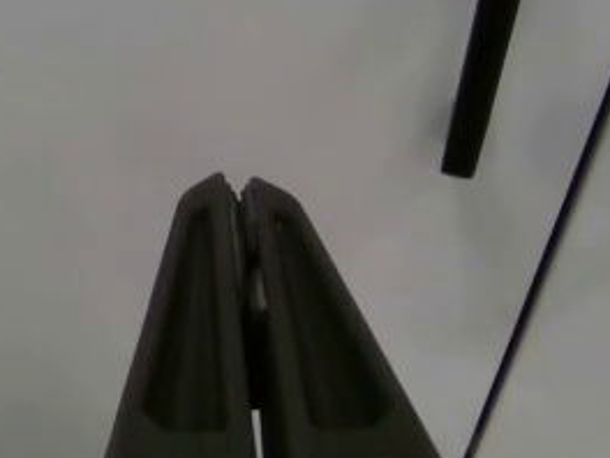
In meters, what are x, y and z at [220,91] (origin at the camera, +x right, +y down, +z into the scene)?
(-0.032, -0.051, 0.283)

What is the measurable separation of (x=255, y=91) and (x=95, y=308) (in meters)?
0.165

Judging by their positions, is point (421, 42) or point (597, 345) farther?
point (597, 345)

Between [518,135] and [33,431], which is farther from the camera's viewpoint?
[33,431]

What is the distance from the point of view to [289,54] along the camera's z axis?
0.266m

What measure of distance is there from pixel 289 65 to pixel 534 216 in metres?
0.102

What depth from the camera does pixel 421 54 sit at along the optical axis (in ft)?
0.834

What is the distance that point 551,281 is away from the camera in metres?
0.298

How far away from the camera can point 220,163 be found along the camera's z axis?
0.993 ft

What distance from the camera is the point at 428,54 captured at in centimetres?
25.3

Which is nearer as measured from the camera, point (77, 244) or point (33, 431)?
point (77, 244)

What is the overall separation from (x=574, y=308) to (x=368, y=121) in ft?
0.353

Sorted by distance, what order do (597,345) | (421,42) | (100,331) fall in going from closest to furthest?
(421,42), (597,345), (100,331)

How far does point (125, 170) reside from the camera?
0.319 metres

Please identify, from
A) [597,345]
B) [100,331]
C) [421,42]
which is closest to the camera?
[421,42]

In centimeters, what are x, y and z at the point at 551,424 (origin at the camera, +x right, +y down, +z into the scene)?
(10.4, 8.5, 34.4)

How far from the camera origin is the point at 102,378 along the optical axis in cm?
41.8

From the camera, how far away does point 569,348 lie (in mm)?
315

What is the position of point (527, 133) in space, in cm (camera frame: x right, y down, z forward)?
(7.3, -3.2, 26.4)

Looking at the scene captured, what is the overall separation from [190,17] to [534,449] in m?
0.242

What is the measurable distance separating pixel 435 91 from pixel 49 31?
148mm

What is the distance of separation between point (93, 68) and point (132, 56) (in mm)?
20

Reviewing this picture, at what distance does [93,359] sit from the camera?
0.408m
